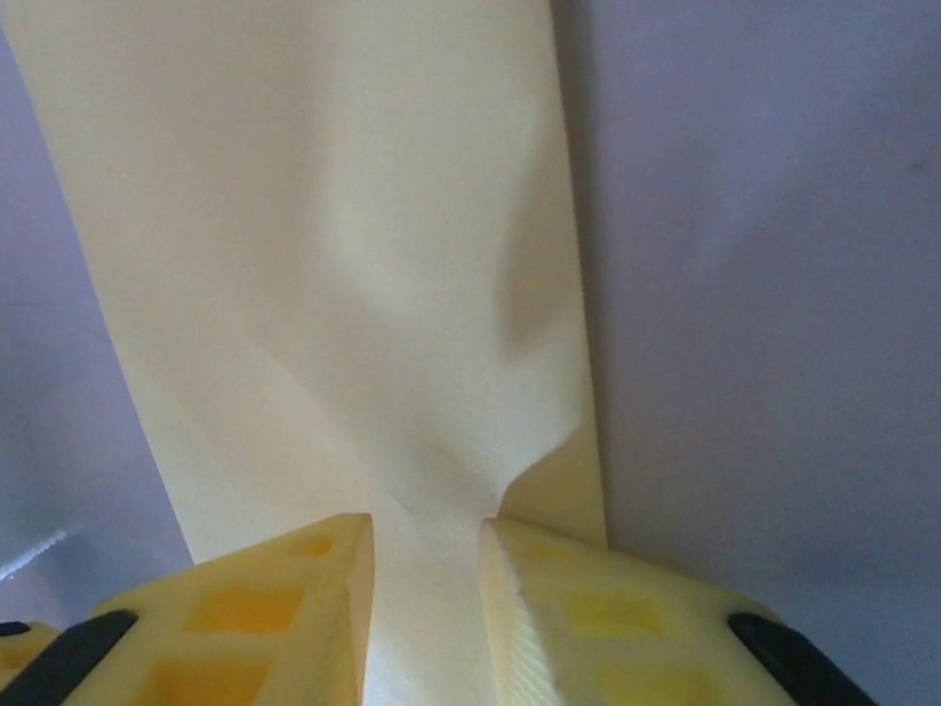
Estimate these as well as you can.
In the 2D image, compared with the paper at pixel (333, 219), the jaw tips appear lower.
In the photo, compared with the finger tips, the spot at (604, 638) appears lower.
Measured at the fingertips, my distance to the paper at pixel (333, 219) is 4.9 cm.
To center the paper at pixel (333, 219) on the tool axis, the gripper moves 1.3 cm to the left and 4.7 cm up.
